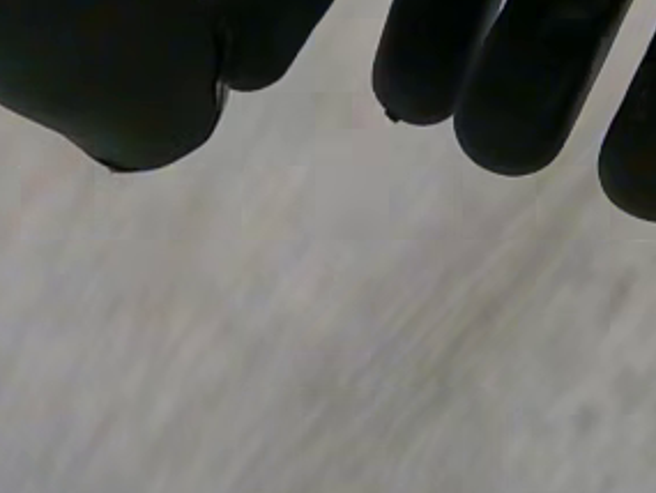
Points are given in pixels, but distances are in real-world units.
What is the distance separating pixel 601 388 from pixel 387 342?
132mm

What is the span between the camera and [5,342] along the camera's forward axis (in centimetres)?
65.2

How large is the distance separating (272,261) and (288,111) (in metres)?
0.110

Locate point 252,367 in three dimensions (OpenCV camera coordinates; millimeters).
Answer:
(-48, 77, 591)

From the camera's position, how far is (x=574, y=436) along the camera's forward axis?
1.702ft

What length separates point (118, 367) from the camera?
2.029 feet

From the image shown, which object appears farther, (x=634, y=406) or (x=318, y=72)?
(x=318, y=72)

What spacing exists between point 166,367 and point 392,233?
172 mm

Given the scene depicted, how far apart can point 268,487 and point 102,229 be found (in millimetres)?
222

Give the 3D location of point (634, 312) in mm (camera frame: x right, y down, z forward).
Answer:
(181, 39, 529)

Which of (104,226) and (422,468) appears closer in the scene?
(422,468)

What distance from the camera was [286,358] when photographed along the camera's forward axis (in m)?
0.586

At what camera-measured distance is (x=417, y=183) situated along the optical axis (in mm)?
596

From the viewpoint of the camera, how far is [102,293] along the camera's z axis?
0.640 meters

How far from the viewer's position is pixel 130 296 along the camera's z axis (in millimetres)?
633

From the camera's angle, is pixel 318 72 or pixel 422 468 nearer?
pixel 422 468

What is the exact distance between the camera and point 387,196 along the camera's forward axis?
599 millimetres

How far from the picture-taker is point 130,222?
25.65 inches

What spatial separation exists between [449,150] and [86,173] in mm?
270

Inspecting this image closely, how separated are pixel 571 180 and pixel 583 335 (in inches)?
3.91

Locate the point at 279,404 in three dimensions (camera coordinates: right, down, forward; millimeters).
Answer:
(-30, 98, 577)
